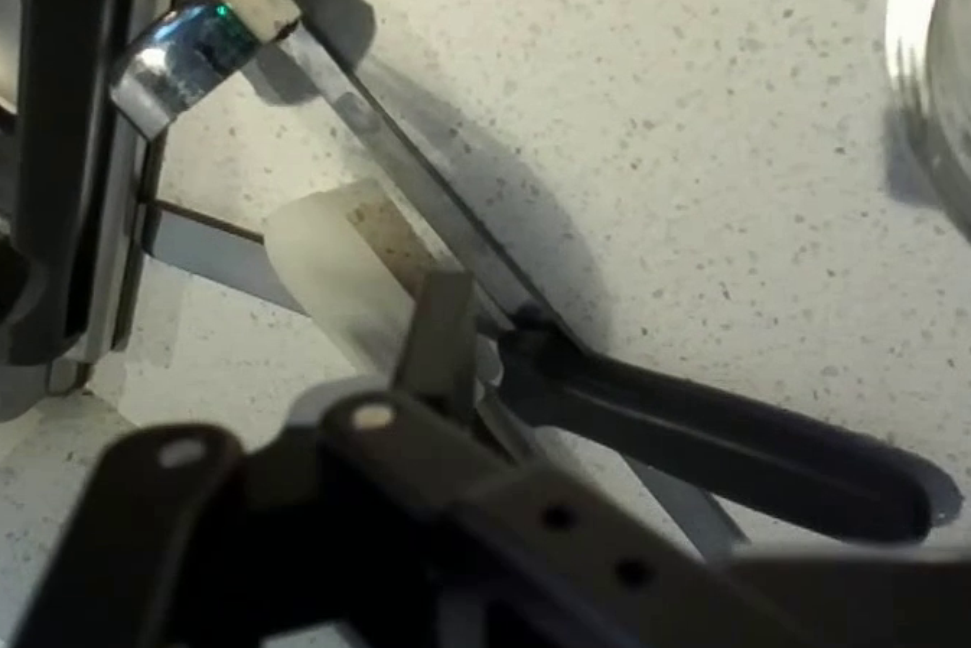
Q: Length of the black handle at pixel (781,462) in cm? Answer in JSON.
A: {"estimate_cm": 13.1}
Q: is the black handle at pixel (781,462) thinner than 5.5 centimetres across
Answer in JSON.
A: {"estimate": true}
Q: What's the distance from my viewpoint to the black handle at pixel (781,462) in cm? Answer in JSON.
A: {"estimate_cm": 30.1}
